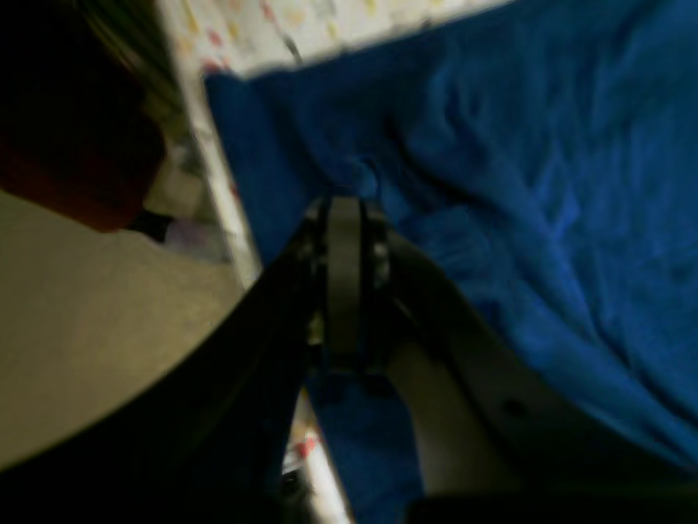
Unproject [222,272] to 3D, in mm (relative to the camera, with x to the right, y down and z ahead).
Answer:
(-342, 28, 1082)

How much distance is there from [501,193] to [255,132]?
0.150 metres

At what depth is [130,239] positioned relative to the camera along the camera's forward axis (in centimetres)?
113.1

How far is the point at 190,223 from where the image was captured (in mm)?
1014

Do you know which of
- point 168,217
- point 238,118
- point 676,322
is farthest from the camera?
point 168,217

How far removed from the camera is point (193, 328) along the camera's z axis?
1.079 m

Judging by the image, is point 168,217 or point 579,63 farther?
point 168,217

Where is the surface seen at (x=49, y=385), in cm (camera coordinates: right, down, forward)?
(-84.2, 34.6, 111.8)

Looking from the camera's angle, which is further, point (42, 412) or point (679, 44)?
point (42, 412)

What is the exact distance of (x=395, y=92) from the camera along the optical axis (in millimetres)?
241

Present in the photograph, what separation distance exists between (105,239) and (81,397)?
440mm

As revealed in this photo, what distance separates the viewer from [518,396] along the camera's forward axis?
5.8 cm

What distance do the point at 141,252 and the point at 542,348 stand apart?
1.144 metres

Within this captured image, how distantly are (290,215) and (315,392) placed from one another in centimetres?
10.2

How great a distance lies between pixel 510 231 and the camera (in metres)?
0.219

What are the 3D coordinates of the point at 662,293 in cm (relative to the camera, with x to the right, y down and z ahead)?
(16.4, 1.6, 20.5)

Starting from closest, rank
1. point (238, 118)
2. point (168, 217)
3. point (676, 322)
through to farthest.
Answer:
point (676, 322), point (238, 118), point (168, 217)

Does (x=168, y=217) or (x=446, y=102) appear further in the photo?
(x=168, y=217)

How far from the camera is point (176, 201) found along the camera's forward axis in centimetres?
103.9

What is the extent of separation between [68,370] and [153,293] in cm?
32.6

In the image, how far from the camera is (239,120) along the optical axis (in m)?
0.245

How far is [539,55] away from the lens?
234mm

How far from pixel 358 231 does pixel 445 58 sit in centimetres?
19.4
